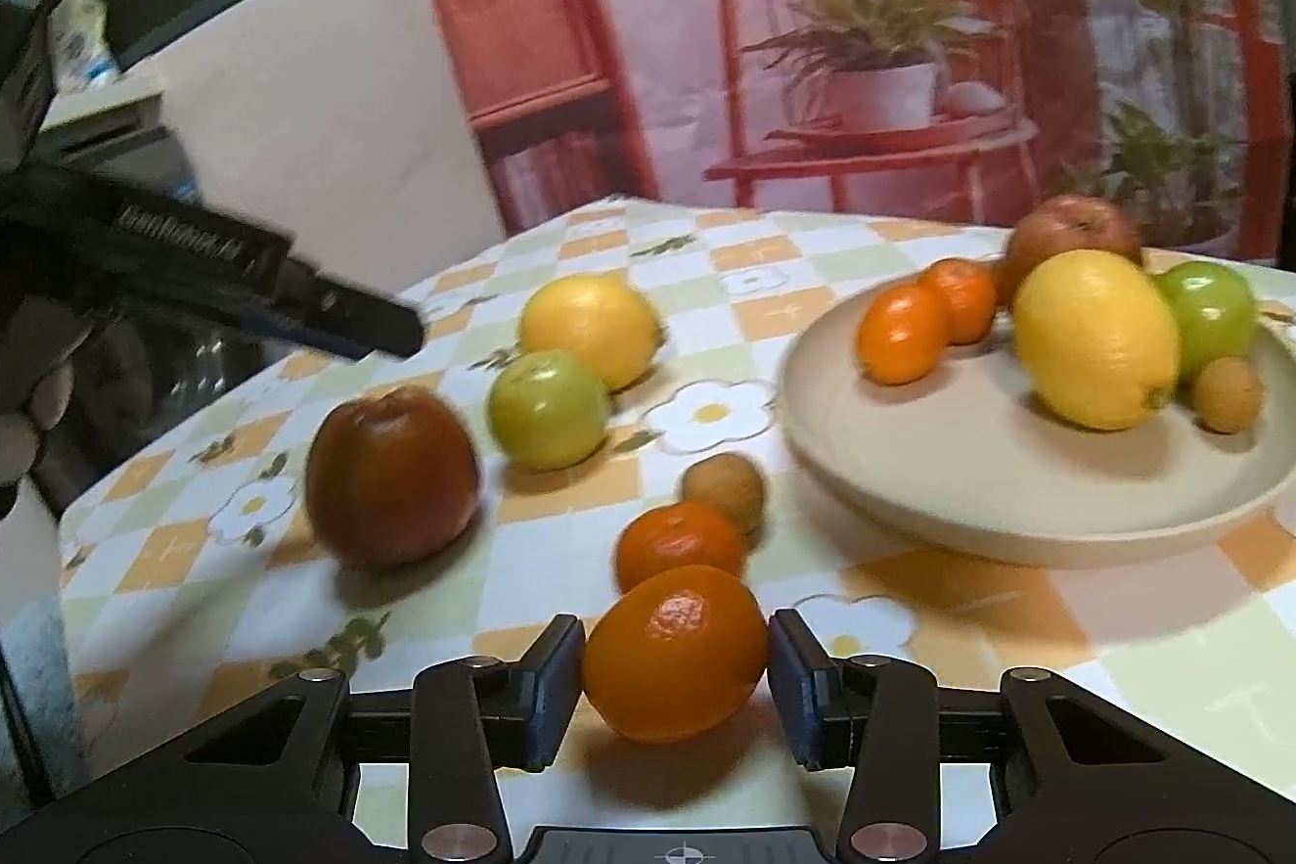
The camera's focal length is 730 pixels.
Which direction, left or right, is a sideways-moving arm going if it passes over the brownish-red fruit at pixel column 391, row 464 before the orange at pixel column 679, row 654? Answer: right
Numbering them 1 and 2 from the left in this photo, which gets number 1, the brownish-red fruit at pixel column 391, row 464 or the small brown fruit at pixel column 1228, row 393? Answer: the brownish-red fruit
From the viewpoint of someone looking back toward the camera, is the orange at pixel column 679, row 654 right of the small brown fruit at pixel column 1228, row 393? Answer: yes
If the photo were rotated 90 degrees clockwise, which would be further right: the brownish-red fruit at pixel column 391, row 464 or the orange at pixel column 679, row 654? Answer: the brownish-red fruit
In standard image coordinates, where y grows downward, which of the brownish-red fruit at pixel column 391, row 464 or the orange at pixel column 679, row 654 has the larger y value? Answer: the orange
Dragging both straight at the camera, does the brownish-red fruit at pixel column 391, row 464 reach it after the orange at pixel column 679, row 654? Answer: yes
